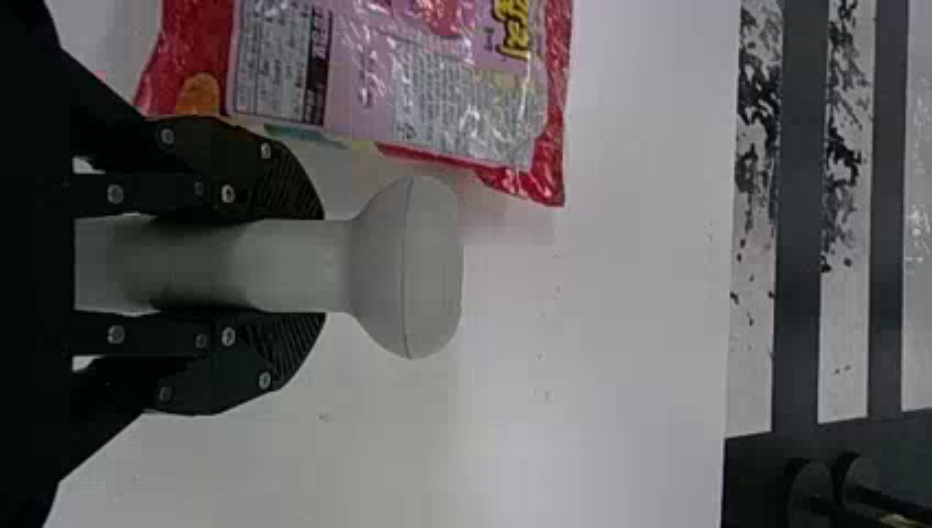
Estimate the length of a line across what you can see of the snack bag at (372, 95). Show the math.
Physical span ~ 23.5 cm
Edges: (139, 87), (563, 103)
Span in pixels = sqrt((563 - 139)**2 + (103 - 87)**2) = 424 px
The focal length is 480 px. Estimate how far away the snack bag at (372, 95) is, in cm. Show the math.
Distance = focal length * physical span / span in pixels = 480 * 23.5 / 424 = 26.6 cm
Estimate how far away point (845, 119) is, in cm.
204.8
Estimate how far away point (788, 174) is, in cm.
183.6
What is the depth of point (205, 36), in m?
0.22
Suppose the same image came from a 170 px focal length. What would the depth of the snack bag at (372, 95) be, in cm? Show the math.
Distance = focal length * physical span / span in pixels = 170 * 23.5 / 424 = 9.4 cm
